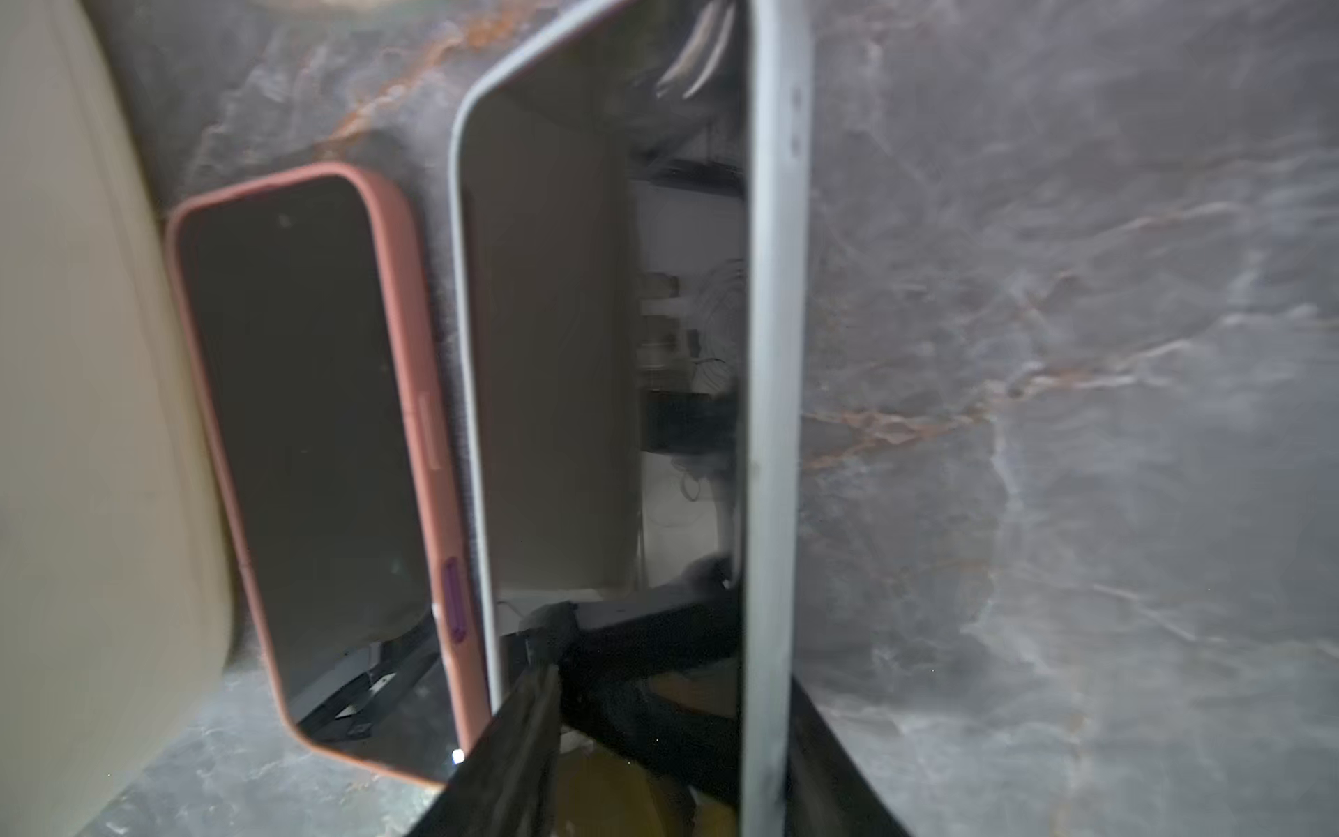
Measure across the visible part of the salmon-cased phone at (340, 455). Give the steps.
Physical size ≈ 15.3 cm
Opposite edges: (274, 174), (419, 784)
Apparent size = √((419 - 274)² + (784 - 174)²) = 627 px
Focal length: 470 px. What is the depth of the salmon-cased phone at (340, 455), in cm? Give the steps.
Distance from the camera = focal length · physical size / apparent size = 470 · 15.3 / 627 = 11.5 cm
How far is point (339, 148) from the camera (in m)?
0.114
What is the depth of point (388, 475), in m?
0.118
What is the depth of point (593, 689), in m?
0.092
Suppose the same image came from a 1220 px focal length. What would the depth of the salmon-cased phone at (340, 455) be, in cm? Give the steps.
Distance from the camera = focal length · physical size / apparent size = 1220 · 15.3 / 627 = 29.8 cm
